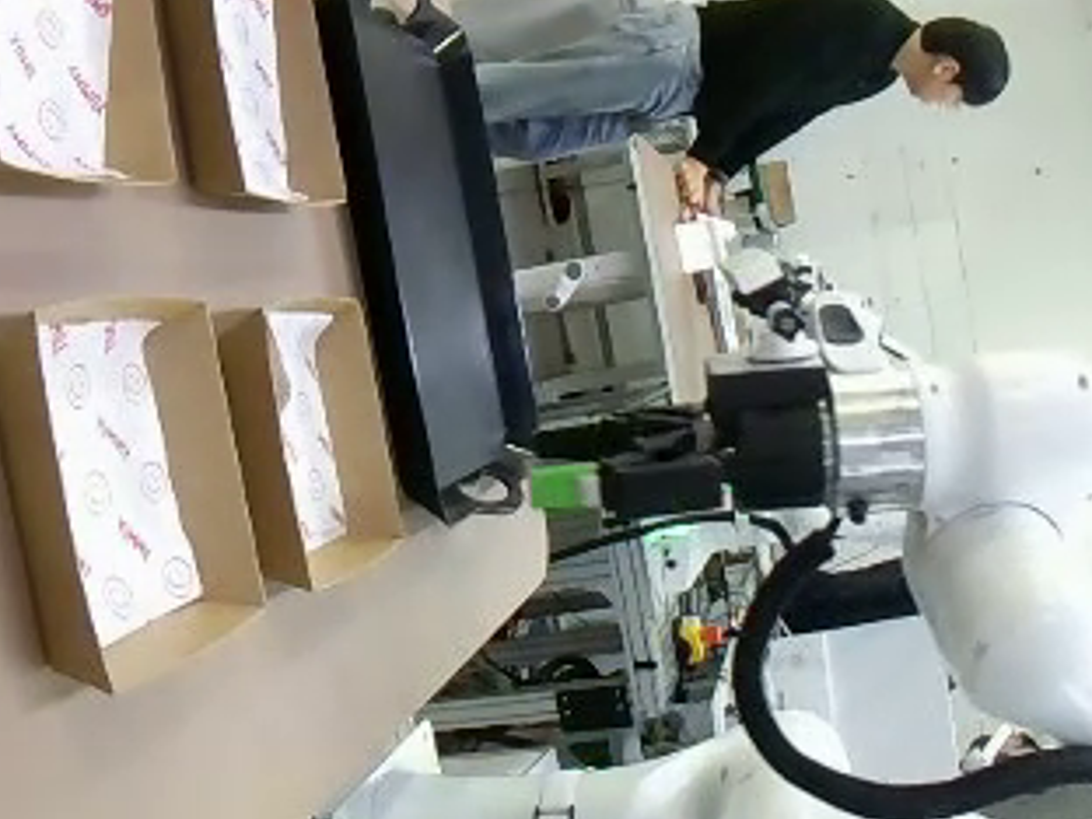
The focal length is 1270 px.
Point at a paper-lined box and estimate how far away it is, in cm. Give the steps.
Position in the image: (106, 390)
Edges: (91, 303), (162, 671)
Size in the image = √((162 - 91)² + (671 - 303)²) = 375 px
True size ≈ 15.5 cm
Distance = focal length × true size / size in the image = 1270 × 15.5 / 375 = 52.5 cm
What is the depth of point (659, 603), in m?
2.52
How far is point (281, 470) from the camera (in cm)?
61.5
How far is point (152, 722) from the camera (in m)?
0.51
